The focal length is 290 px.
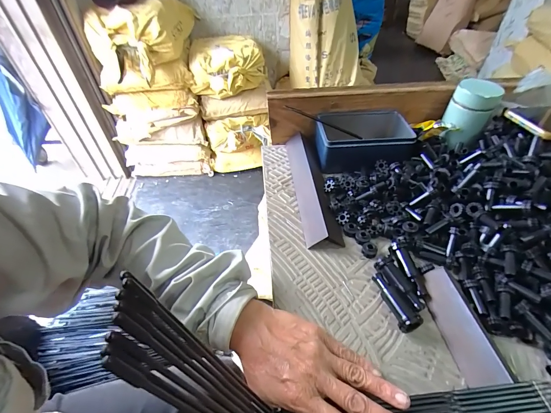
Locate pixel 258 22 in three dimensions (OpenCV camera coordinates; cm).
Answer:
(-10.4, -114.9, 180.9)

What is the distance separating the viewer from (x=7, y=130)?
69.35 inches

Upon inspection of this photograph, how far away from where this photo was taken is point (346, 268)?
35.7cm

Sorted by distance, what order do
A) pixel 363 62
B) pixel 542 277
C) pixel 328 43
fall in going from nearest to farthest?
pixel 542 277 < pixel 328 43 < pixel 363 62

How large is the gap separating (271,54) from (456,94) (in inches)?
69.53

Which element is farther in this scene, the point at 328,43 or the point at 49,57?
the point at 328,43

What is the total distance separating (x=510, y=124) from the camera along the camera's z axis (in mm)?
458

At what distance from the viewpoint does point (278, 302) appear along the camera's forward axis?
1.069ft

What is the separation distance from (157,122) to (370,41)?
1.753 metres

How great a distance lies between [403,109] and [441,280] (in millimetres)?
323

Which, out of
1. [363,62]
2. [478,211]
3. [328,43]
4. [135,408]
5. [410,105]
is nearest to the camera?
[478,211]

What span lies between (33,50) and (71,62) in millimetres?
157

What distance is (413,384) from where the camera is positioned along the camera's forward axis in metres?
0.268

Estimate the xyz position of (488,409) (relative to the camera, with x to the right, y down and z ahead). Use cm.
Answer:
(17.3, 16.5, 23.5)

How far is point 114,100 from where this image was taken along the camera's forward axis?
155.8cm

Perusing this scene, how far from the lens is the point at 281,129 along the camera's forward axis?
1.779 feet

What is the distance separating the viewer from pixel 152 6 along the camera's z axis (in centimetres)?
149.4

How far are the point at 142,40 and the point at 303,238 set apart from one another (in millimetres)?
1442

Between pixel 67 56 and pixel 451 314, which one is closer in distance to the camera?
pixel 451 314

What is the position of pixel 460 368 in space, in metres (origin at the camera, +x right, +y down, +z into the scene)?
(0.178, 0.156, 0.278)

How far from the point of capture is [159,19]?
5.081ft

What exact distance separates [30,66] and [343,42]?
63.62 inches

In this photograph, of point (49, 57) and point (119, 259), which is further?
point (49, 57)
